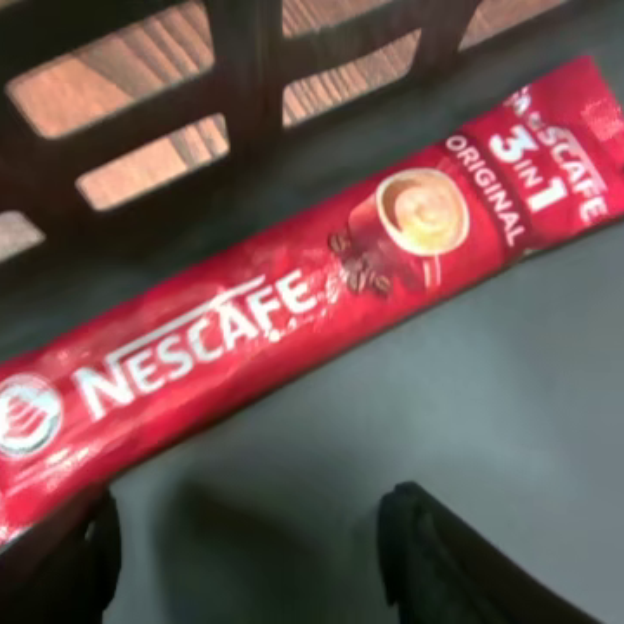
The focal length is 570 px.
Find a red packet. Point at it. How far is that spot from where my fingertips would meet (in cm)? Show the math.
Where the fingertips would meet: at (250, 513), depth ≈ 9.5 cm
Red packet: at (40, 423), depth ≈ 10.3 cm
Ahead = object depth - fingertip depth = 10.3 - 9.5 = 0.8 cm
Right of the fingertips ≈ -3.9 cm
Down from the fingertips ≈ -1.4 cm
Straight-line distance = sqrt(ahead^2 + right^2 + down^2) = sqrt(0.8^2 + (-3.9)^2 + (-1.4)^2) = 4.2 cm
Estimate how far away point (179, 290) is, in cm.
10.8
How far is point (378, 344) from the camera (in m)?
0.115
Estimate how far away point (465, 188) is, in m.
0.109
